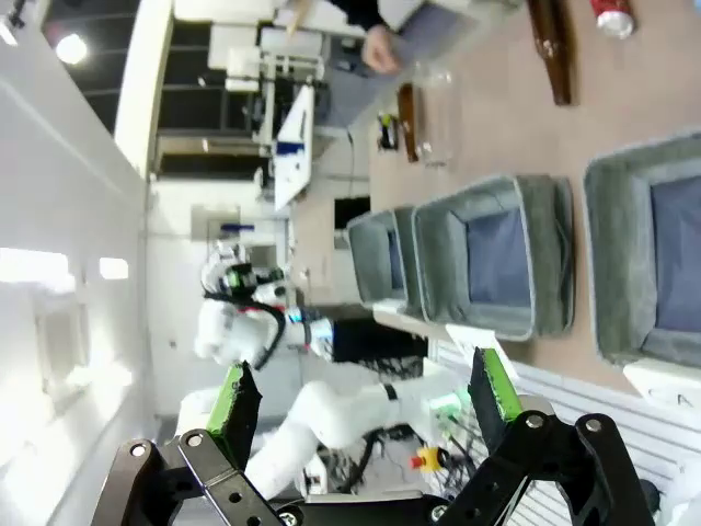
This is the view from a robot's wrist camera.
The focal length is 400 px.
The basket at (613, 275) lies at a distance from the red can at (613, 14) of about 31.5 centimetres.
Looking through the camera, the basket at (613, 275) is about 38.5 centimetres away.
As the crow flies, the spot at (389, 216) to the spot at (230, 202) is 523.7 centimetres.
